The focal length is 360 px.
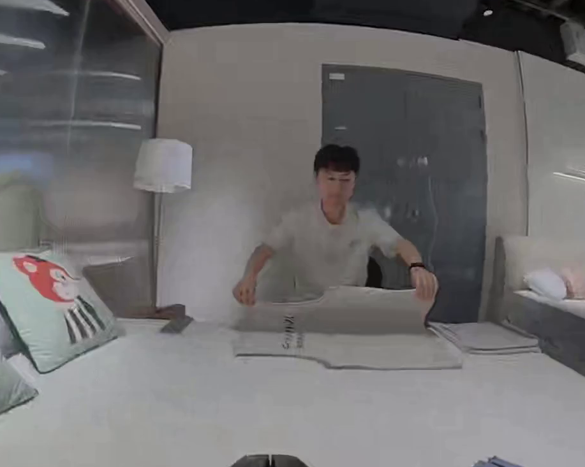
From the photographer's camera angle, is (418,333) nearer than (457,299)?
Yes

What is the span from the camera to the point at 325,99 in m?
2.895

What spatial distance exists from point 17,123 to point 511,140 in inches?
139.57

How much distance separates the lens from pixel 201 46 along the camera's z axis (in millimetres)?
2915

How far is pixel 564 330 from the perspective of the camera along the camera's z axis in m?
1.834

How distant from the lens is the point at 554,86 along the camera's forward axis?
2856 millimetres

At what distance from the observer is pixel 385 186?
2.886 meters

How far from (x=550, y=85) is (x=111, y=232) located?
402.0 cm

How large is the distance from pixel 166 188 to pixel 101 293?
768mm

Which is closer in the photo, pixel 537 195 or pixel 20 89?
pixel 20 89

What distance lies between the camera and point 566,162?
2.839m

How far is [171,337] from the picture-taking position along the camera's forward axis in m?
1.088

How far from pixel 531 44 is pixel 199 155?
340.3cm

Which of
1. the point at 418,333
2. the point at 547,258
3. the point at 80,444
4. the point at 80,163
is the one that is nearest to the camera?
the point at 80,444

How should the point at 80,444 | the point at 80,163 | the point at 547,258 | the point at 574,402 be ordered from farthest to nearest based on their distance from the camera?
1. the point at 547,258
2. the point at 80,163
3. the point at 574,402
4. the point at 80,444

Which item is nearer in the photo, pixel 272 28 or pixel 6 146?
pixel 6 146

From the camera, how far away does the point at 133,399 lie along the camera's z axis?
2.105 feet

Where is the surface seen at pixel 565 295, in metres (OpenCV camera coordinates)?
(2.055, 0.358, 2.211)

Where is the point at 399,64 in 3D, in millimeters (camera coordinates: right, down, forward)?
(908, -1498, 2898)

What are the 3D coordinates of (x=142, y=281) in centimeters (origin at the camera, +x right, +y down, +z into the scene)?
(-113.0, 33.2, 257.0)

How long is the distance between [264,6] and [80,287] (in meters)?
2.940

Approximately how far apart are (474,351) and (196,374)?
81.3cm

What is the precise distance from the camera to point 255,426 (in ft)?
1.854
